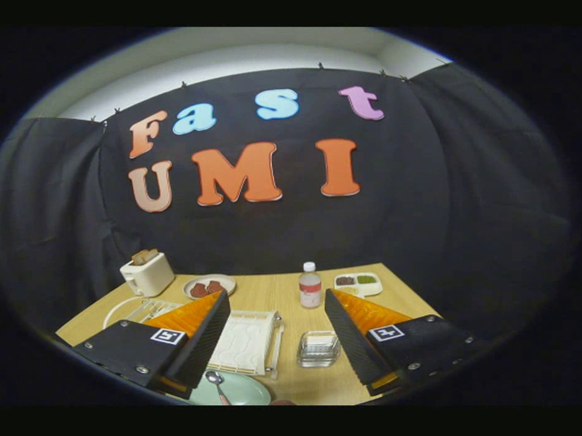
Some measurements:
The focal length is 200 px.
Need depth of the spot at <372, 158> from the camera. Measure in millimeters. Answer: approximately 704 mm
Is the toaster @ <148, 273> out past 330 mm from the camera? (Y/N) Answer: Y
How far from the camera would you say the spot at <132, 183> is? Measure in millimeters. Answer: approximately 726 mm
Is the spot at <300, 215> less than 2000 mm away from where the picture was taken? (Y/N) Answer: Y
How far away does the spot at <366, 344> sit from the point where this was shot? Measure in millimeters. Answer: approximately 68 mm
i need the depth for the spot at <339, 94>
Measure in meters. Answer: approximately 0.649 m
